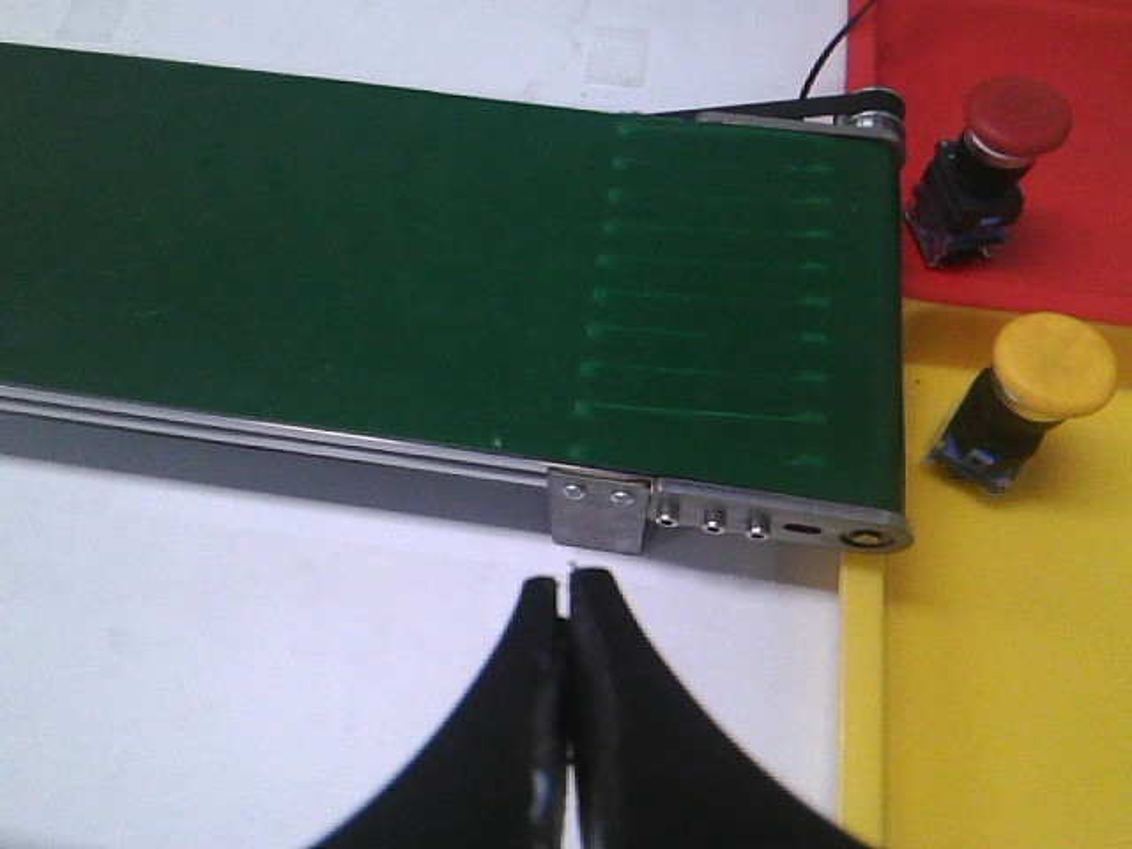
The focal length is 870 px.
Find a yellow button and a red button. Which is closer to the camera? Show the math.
Yellow button: pixel (1055, 367), depth: about 28.0 cm
Red button: pixel (1016, 114), depth: about 32.6 cm
Comparison: 28.0 < 32.6
Closer to the camera: yellow button
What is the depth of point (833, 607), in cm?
32.3
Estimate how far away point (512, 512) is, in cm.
34.1
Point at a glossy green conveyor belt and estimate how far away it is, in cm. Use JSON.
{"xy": [627, 292], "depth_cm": 30.2}
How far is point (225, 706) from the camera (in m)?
0.311
